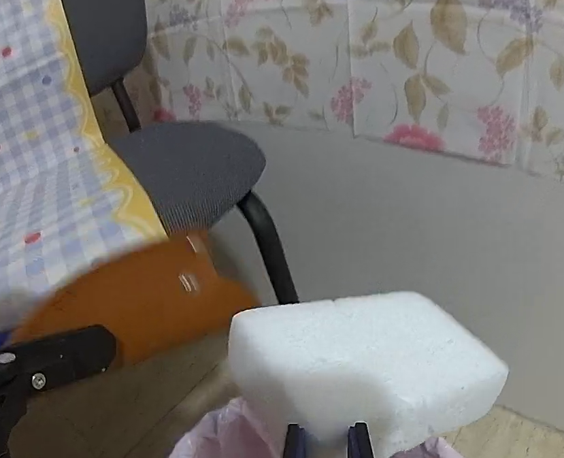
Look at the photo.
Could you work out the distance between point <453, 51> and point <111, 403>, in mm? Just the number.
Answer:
803
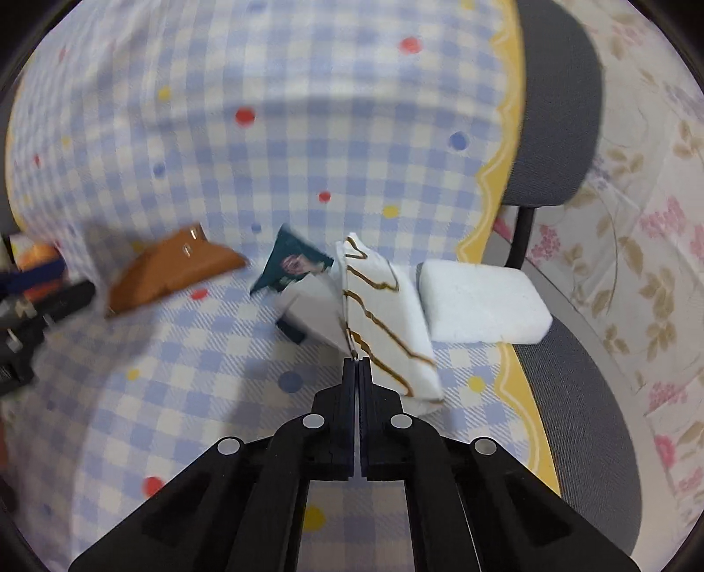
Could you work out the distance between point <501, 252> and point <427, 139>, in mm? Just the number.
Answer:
301
